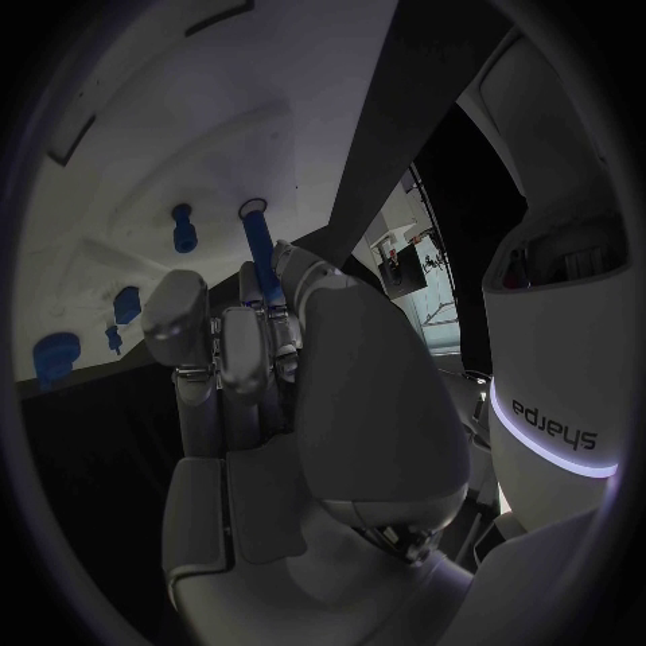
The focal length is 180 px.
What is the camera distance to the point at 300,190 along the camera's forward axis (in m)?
0.138

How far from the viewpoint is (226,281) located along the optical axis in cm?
23.2

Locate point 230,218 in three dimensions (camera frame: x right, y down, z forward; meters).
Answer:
(-0.065, -0.061, 0.116)

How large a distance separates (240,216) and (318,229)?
138 mm

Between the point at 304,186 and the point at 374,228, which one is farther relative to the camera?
the point at 374,228

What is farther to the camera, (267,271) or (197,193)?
(267,271)

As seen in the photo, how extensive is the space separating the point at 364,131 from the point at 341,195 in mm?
78

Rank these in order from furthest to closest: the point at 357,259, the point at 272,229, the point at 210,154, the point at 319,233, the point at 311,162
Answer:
the point at 357,259 > the point at 319,233 > the point at 272,229 > the point at 311,162 > the point at 210,154

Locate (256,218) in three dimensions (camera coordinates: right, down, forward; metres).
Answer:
(-0.044, -0.058, 0.115)

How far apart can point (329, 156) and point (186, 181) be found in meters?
0.098

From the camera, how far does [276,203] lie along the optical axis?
13.0 centimetres

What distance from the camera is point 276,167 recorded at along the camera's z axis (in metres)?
0.095

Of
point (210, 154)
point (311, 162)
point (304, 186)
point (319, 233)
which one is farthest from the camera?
point (319, 233)

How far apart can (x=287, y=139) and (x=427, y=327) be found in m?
4.176

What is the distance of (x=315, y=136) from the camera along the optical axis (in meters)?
0.092

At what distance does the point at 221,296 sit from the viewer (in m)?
0.268

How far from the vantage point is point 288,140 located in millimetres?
80

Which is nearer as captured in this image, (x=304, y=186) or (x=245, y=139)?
(x=245, y=139)

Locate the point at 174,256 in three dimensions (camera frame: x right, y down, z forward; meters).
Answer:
(-0.112, -0.041, 0.111)

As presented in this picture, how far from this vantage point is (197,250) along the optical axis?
0.409 ft

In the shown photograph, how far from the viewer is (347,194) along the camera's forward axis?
184mm

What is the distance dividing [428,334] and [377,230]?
9.653ft

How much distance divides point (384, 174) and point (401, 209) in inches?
63.21
